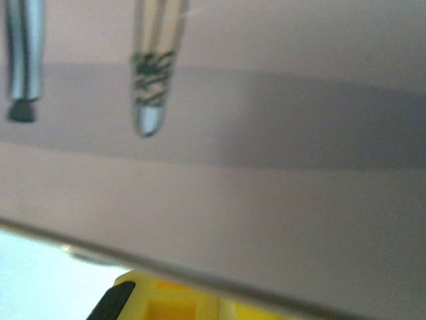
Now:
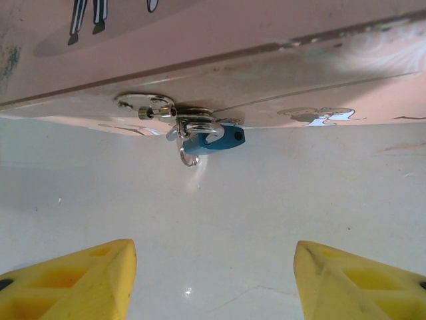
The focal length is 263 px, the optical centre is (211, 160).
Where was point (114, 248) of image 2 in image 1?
on the gripper
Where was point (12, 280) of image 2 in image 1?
on the gripper
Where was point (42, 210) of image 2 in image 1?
out of view
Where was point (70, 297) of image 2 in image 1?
on the gripper
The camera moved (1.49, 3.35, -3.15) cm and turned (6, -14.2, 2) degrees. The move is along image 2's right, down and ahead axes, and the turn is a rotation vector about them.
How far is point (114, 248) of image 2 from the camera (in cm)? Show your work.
Match in image 1: it moves with the camera, so can't triangulate
Depth by eye: about 8.3 cm
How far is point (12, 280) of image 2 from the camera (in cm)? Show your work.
Match in image 1: it moves with the camera, so can't triangulate
Depth by eye: about 6.4 cm
